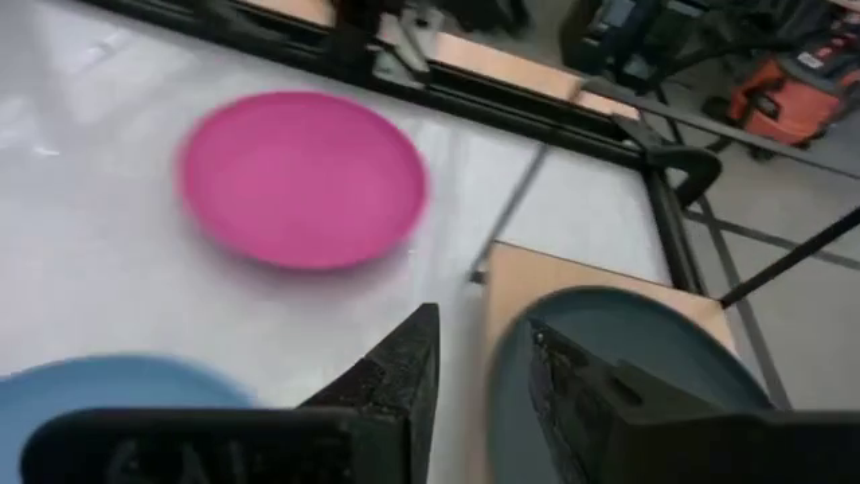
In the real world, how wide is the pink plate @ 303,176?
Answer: 18.4 centimeters
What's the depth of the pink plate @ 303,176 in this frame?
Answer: 35.3 centimeters
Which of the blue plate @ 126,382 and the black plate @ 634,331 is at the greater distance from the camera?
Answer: the black plate
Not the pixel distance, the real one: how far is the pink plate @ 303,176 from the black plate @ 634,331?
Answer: 27.1 centimeters
